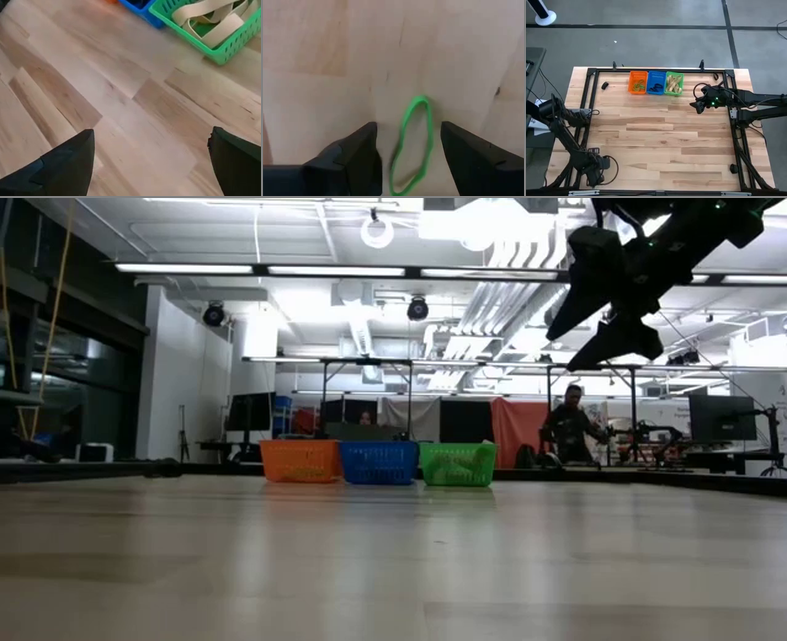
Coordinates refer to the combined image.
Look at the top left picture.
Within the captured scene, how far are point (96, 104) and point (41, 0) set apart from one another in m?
0.322

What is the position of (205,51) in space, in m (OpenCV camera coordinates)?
(0.074, -0.046, 0.224)

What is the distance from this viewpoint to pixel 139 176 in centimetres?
26.8

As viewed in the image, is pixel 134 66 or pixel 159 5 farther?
pixel 134 66

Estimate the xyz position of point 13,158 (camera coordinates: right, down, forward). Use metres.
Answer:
(-0.191, 0.099, 0.368)

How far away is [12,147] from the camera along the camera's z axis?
37.8 centimetres

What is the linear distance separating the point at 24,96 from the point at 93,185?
0.223m

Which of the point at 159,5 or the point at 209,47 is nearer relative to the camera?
the point at 209,47

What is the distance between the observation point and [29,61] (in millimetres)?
445

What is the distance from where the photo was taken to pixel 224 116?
25.1 cm

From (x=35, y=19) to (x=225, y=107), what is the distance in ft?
1.412

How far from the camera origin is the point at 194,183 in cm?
24.0

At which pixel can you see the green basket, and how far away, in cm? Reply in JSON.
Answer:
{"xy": [233, 21], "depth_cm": 21.7}

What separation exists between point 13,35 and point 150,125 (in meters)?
0.401

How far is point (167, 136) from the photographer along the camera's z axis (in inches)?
10.68

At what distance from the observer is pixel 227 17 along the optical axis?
0.218m

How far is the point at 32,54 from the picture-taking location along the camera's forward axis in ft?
1.474

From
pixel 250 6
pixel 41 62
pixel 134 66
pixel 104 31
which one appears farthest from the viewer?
pixel 41 62
